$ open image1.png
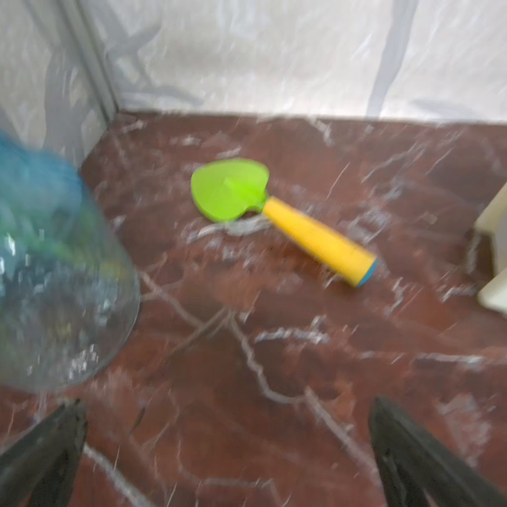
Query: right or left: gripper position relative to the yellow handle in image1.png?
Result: left
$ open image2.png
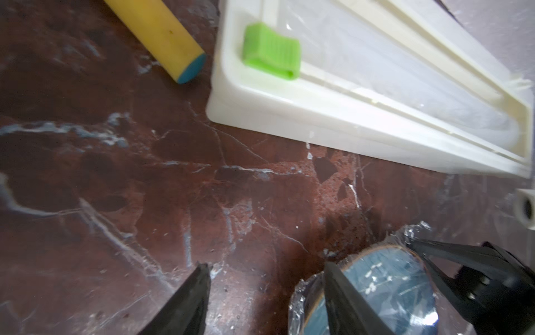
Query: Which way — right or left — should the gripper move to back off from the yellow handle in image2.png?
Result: right
